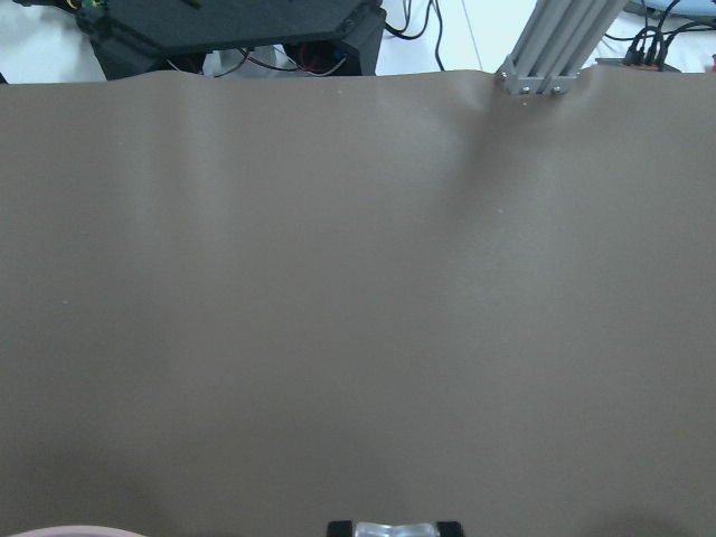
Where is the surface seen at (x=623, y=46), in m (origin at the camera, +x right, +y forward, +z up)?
(0.371, 0.725, 0.315)

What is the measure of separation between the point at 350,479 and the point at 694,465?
26.2 centimetres

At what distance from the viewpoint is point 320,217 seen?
0.437m

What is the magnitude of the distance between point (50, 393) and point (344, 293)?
0.719 ft

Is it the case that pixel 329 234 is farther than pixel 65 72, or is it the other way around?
pixel 65 72

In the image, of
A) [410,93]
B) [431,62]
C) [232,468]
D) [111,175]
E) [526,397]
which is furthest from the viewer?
[431,62]

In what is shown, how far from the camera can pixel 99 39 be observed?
0.484 metres

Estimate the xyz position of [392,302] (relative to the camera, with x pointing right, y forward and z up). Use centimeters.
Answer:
(2.7, 41.5, -2.5)

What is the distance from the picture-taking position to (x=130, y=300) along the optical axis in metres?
0.391

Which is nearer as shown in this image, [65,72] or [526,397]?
[526,397]

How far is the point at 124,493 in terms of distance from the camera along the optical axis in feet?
1.121

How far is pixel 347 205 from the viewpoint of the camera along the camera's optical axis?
1.457 feet

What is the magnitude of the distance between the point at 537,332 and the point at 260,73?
16.83 inches

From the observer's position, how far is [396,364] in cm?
39.6

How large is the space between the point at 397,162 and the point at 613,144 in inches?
8.54

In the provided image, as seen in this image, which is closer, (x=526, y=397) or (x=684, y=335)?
(x=526, y=397)

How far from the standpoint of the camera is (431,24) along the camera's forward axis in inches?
27.06

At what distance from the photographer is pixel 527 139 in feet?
1.623

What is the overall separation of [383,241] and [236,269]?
12.2cm

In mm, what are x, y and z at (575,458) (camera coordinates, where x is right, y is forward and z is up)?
(161, 385, -138)

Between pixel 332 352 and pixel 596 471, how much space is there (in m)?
0.213

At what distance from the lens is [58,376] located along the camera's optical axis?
0.365 meters

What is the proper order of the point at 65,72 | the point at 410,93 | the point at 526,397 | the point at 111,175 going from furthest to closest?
1. the point at 65,72
2. the point at 410,93
3. the point at 111,175
4. the point at 526,397
